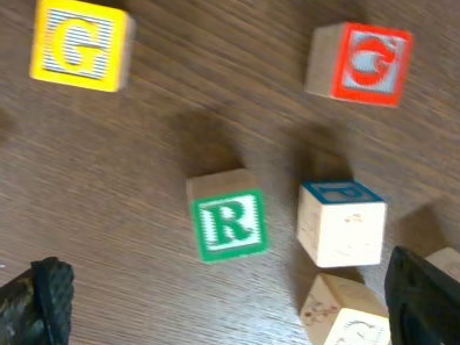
<question>The blue-faced cube @ (340, 208) — how far ahead of the fingertips along the approach axis in cm?</question>
<answer>Approximately 6.4 centimeters.</answer>
<question>Is the gripper going to be short of the yellow cube @ (83, 42) even after moving 3.3 centimeters in the direction it points?</question>
<answer>Yes.</answer>
<question>Need the left-right offset of the blue-faced cube @ (340, 208) wrt the fingertips. Answer in cm.</question>
<answer>Close to 5.5 centimeters to the right.</answer>
<question>Is the yellow cube @ (83, 42) to your left, gripper-wise?</question>
<answer>Yes.</answer>
<question>up or down in the picture so the gripper points at the yellow cube @ (83, 42)</question>
<answer>Up, in the camera frame.</answer>
